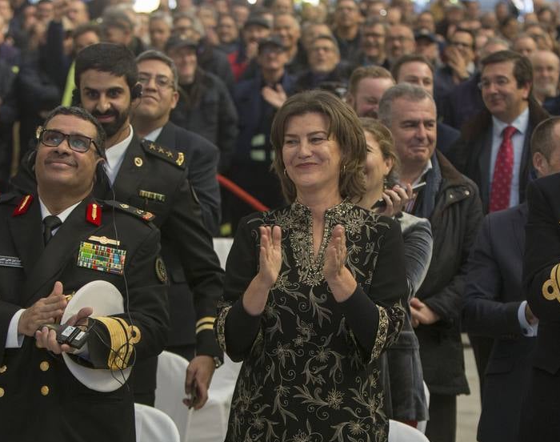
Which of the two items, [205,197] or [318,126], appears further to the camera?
[205,197]

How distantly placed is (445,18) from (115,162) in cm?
1919

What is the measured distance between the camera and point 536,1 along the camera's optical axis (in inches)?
1331

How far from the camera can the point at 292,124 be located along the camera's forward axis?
7.46 metres

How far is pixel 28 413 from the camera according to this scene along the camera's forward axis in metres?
7.28

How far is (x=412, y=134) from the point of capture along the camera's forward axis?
421 inches

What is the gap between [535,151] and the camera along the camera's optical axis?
30.9ft

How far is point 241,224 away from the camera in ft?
24.8

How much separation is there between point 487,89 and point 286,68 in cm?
765

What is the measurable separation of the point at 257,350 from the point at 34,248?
752 millimetres

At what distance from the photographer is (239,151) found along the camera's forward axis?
61.1 feet

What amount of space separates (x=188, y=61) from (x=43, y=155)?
10.0 metres

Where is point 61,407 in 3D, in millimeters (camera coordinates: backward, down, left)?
(-7318, 512, 602)

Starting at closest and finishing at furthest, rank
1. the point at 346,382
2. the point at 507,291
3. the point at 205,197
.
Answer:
1. the point at 346,382
2. the point at 507,291
3. the point at 205,197

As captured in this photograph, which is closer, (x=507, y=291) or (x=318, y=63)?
(x=507, y=291)

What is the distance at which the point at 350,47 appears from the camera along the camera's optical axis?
23.7m

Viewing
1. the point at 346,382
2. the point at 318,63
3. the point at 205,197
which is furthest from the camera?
the point at 318,63

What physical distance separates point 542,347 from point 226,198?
40.2ft

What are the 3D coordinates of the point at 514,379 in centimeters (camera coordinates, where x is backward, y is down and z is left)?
(-907, 54, -80)

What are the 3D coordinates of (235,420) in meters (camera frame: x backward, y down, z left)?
(-7.22, 0.54, 0.12)

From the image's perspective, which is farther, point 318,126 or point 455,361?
point 455,361

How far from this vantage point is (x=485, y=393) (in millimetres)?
9263

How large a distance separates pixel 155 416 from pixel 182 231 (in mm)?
1106
